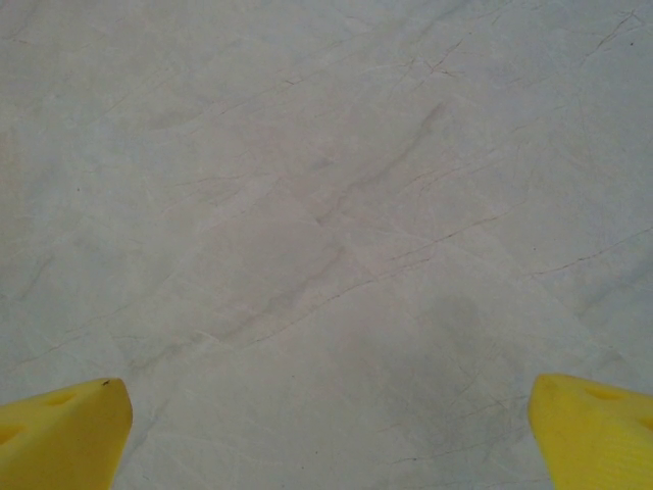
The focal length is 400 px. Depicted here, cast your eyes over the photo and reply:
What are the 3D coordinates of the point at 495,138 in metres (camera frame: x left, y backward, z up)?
(-0.092, -0.211, 0.057)

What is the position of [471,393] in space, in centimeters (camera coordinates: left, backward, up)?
(-7.3, -19.3, -7.1)

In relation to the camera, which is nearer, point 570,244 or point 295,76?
point 570,244

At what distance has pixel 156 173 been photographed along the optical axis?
0.27 m

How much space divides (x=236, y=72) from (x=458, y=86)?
14.3cm

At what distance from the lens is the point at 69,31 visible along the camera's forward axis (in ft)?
1.06

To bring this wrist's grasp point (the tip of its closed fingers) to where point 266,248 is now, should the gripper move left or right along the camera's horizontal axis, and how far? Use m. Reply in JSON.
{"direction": "left", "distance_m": 0.034}

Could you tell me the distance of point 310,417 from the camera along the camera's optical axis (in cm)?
21.4

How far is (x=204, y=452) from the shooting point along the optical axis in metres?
0.23

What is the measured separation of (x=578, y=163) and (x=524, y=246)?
4.9 cm

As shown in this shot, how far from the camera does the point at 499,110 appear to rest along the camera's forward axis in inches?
8.39

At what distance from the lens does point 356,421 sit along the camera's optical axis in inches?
8.13

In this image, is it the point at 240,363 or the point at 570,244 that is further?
the point at 240,363

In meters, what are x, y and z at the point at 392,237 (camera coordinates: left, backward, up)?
(-0.038, -0.218, 0.005)

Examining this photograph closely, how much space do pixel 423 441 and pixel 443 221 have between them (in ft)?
0.36

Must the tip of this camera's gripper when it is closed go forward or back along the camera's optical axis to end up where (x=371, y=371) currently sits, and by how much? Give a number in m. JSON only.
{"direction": "forward", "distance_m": 0.116}

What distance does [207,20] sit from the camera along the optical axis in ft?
0.93

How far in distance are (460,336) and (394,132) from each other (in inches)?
4.60

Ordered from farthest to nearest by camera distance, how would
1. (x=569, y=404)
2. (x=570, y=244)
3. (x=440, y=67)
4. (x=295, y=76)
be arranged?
(x=295, y=76) → (x=440, y=67) → (x=570, y=244) → (x=569, y=404)

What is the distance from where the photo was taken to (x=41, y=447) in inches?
2.61

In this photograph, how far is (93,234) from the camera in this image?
0.912 ft

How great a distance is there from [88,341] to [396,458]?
0.680 ft

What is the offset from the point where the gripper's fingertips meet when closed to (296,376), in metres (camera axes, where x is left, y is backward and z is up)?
(0.015, -0.127, -0.036)

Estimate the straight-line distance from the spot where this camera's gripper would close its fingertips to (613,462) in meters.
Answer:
0.05

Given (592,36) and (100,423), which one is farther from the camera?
(592,36)

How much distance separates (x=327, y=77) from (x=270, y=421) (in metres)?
0.20

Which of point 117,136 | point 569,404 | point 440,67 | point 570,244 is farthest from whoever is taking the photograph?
point 117,136
